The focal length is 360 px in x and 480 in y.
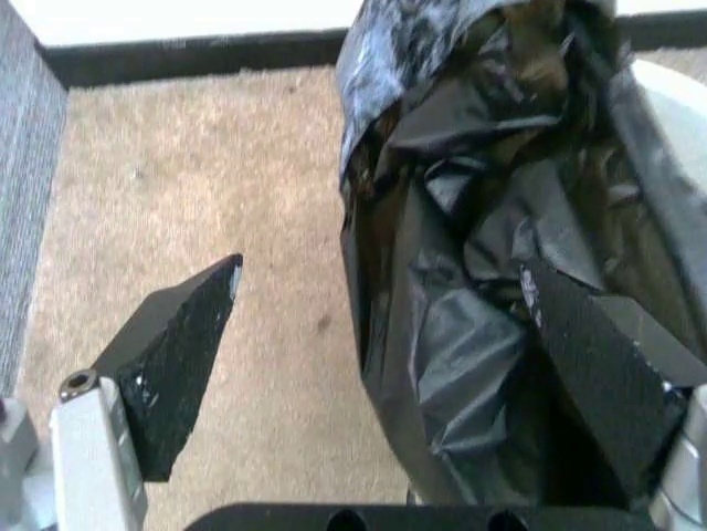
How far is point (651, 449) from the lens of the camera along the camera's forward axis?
7.5 cm

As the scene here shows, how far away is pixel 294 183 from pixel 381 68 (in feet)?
0.976

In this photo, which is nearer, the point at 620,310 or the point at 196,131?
the point at 620,310

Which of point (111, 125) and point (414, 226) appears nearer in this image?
point (414, 226)

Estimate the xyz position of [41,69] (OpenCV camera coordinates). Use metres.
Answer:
(-0.480, -0.232, 0.545)

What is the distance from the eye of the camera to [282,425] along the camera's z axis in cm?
41.8

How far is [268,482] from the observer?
400 mm

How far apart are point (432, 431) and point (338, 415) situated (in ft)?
0.924

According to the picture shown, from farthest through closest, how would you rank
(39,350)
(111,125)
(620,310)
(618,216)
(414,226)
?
(111,125)
(39,350)
(414,226)
(618,216)
(620,310)

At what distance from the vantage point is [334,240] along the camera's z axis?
483 millimetres

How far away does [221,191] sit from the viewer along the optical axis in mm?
496

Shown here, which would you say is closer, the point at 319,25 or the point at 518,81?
the point at 518,81

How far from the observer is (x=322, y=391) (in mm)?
431

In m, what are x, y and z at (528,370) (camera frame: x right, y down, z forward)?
(0.080, 0.034, 0.162)

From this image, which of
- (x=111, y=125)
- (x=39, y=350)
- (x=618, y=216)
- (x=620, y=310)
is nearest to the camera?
(x=620, y=310)

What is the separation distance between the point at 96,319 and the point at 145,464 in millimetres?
452

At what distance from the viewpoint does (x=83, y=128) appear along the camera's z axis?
1.687 feet

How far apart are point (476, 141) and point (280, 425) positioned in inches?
13.20

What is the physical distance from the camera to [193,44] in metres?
0.506

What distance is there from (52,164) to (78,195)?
64 mm

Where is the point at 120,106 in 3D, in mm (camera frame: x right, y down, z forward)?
(-344, -181, 526)

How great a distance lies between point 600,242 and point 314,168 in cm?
40.3

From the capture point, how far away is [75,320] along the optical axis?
43.8cm
